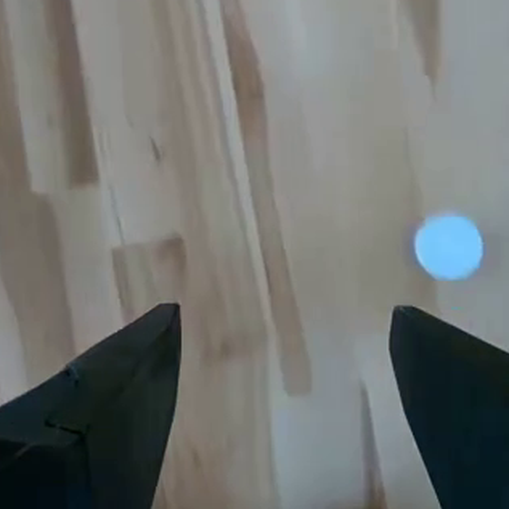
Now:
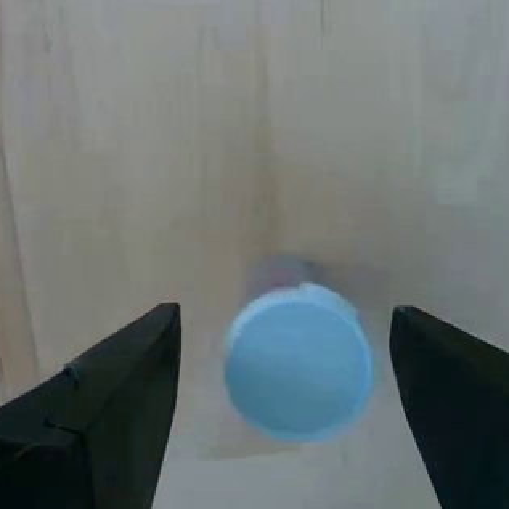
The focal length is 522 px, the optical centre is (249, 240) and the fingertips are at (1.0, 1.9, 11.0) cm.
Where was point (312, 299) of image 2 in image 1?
[456, 227]
